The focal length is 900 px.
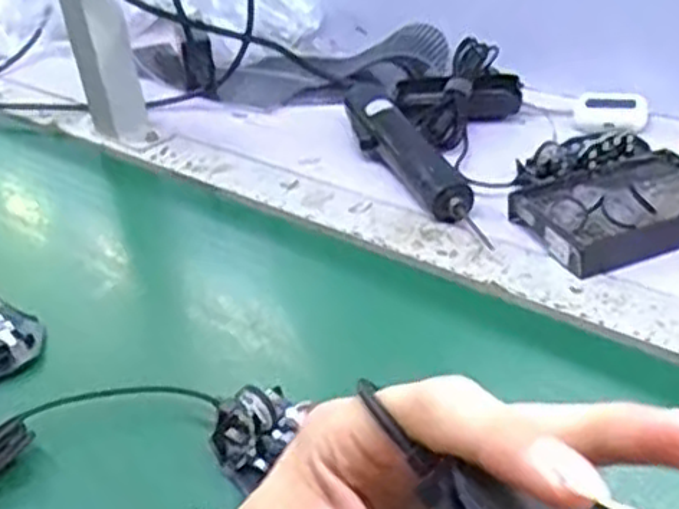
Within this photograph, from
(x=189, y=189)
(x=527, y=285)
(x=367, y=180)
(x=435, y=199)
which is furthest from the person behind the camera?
(x=189, y=189)

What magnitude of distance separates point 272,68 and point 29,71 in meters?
0.284

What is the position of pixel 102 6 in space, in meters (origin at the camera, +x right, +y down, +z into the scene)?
(-0.199, -0.209, 0.761)

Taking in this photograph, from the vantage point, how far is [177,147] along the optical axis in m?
0.790

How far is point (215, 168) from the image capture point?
749 millimetres

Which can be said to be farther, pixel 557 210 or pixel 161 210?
pixel 161 210

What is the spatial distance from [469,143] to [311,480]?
0.537 m

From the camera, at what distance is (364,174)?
0.718m

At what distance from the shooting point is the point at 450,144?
732 mm

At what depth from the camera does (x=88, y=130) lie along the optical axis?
83.7 centimetres

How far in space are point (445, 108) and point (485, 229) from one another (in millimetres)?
165

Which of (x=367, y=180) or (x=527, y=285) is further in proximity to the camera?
(x=367, y=180)

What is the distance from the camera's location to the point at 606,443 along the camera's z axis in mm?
195

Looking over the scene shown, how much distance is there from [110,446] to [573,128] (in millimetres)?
453

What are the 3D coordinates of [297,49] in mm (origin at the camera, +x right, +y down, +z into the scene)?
(-46, -221, 967)

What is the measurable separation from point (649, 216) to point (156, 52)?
563 millimetres

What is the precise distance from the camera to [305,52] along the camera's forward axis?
0.968m

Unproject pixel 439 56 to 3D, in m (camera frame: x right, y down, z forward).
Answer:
(0.095, -0.188, 0.851)

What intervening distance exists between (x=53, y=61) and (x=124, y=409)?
2.058 feet

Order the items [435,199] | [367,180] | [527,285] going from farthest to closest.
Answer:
1. [367,180]
2. [435,199]
3. [527,285]

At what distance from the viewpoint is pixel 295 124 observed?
808 mm

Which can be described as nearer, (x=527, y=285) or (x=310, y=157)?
(x=527, y=285)

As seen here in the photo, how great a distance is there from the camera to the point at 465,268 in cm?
58.8
